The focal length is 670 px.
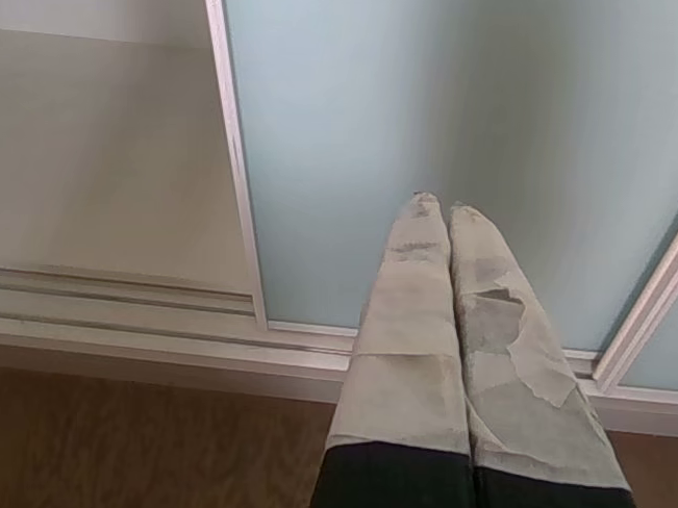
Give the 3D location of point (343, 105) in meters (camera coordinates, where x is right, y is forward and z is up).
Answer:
(0.004, 0.512, 0.113)

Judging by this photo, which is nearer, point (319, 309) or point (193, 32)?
point (319, 309)

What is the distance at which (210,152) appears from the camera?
96.2cm

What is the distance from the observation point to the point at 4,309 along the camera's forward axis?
80.0 cm

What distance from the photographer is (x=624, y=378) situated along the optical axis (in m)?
0.706

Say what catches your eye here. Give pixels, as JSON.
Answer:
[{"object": "glass door", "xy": [502, 69]}]

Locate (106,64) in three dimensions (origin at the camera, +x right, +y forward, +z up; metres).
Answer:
(-0.368, 1.088, 0.303)

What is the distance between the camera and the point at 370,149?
54.5cm

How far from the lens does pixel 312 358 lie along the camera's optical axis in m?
0.763

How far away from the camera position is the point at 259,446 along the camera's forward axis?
77.1cm

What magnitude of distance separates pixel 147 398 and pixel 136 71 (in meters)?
0.542

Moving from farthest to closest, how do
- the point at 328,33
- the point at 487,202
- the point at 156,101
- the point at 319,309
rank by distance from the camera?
the point at 156,101 → the point at 319,309 → the point at 487,202 → the point at 328,33

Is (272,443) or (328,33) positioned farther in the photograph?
(272,443)

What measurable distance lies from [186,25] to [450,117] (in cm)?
72.6

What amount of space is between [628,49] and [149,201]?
64.9cm

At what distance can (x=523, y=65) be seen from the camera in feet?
1.497

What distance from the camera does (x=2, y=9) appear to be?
1.114 meters

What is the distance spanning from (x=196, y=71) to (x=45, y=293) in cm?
44.6
